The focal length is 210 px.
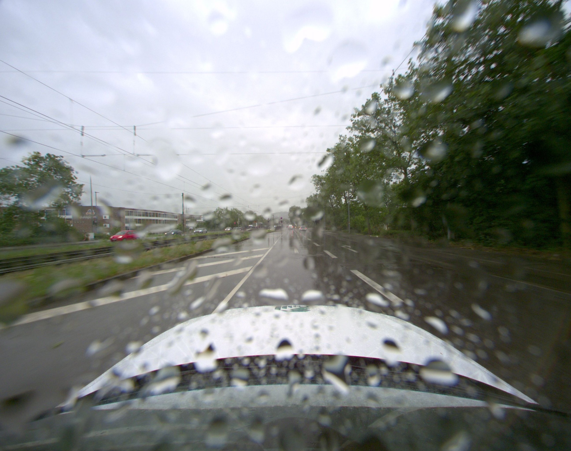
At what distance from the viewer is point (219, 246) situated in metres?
14.6

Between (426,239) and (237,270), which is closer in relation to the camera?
(237,270)

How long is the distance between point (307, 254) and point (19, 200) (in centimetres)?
3334

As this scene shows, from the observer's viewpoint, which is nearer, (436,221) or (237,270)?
(237,270)

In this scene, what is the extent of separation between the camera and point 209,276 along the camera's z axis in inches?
258

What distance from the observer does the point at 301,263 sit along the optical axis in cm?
859

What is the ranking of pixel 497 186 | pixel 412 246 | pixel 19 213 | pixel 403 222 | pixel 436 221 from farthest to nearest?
pixel 19 213, pixel 403 222, pixel 436 221, pixel 412 246, pixel 497 186

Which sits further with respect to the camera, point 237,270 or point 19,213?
point 19,213

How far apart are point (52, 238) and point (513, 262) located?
43496mm

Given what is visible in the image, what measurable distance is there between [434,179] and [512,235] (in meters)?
4.55

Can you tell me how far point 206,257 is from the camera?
10.7 metres

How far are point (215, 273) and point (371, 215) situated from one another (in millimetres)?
24864

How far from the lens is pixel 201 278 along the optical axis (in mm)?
6316

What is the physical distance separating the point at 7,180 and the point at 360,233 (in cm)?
4052

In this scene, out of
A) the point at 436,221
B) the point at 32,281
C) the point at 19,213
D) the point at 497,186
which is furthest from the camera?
the point at 19,213

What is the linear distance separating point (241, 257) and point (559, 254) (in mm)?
12074

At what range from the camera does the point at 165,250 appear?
10515 millimetres

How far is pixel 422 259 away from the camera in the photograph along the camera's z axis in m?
9.26

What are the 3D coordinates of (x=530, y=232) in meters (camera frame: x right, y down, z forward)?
(9.85, 0.35, 8.73)

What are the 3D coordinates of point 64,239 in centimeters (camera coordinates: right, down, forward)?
(-3006, 206, 2851)

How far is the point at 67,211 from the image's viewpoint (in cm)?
2923

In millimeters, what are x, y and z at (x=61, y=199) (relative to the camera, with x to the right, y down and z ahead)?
(-29237, -3134, 27410)

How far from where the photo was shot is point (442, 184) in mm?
12230
